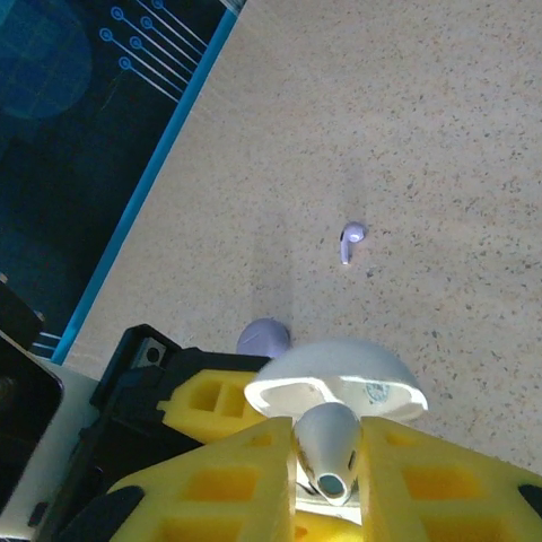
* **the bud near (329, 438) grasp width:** 0.4 in
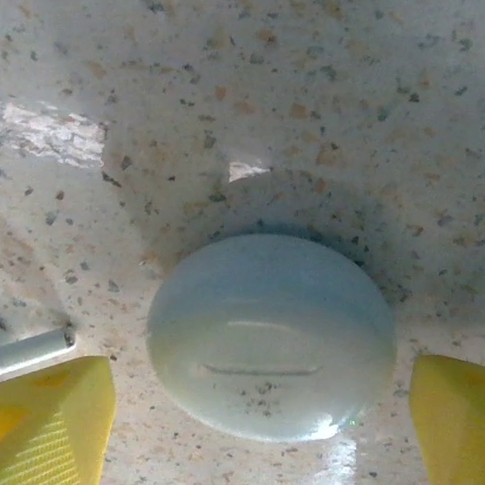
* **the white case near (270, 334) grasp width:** 1.8 in
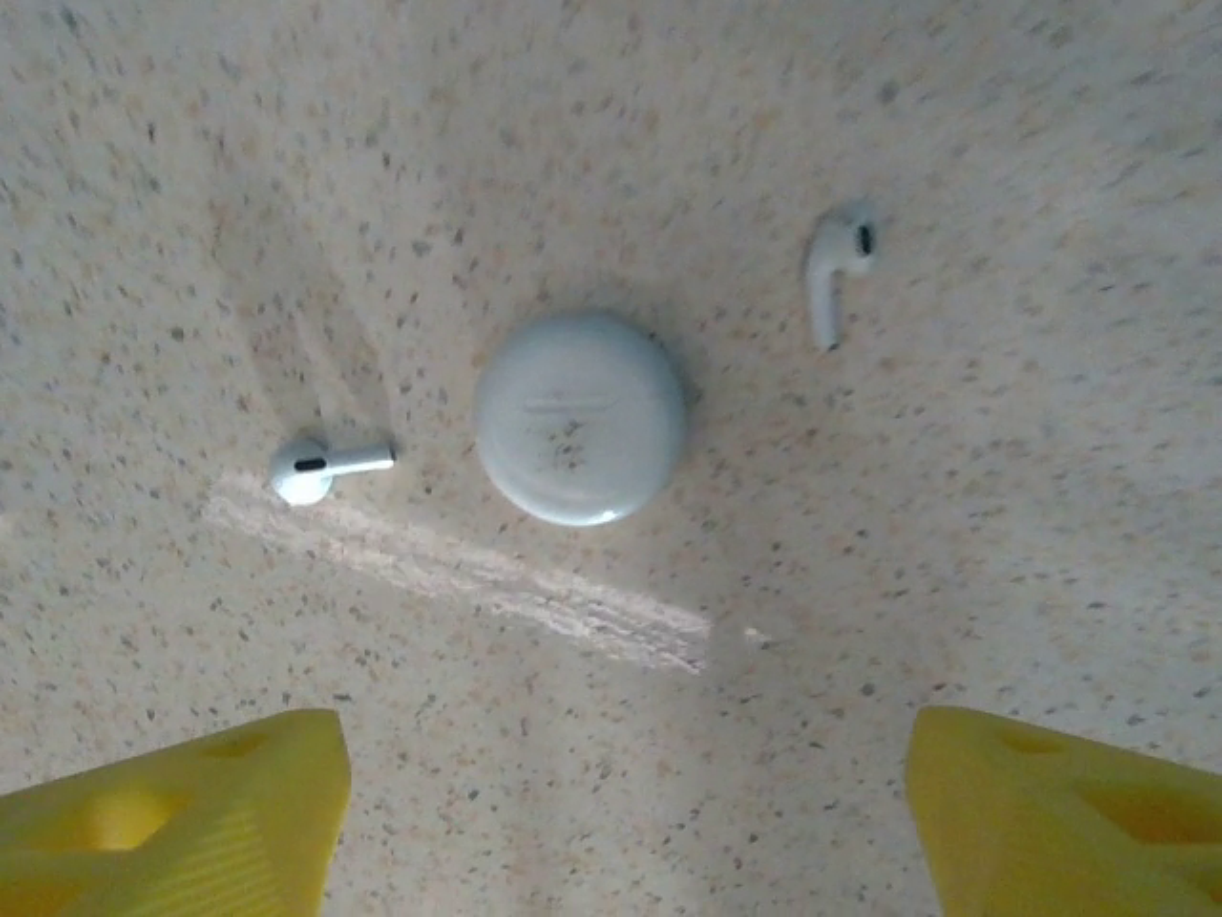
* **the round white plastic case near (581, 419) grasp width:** 2.0 in
